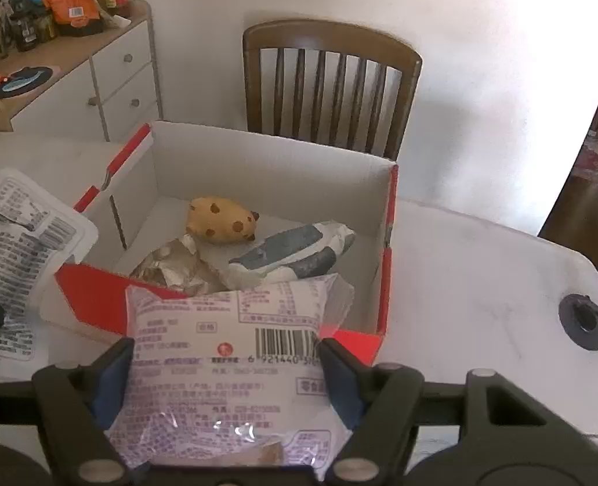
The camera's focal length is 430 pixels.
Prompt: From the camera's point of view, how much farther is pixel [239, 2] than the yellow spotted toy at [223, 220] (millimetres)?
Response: 555

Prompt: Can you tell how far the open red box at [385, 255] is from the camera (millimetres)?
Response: 347

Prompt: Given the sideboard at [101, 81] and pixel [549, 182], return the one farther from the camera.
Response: pixel [549, 182]

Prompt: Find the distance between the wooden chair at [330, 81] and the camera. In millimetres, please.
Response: 1111

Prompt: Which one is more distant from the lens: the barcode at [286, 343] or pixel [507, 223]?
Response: pixel [507, 223]

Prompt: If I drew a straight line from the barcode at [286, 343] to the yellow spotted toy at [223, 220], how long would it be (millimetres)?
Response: 335

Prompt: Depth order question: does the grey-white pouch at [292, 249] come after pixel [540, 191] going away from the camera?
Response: nope

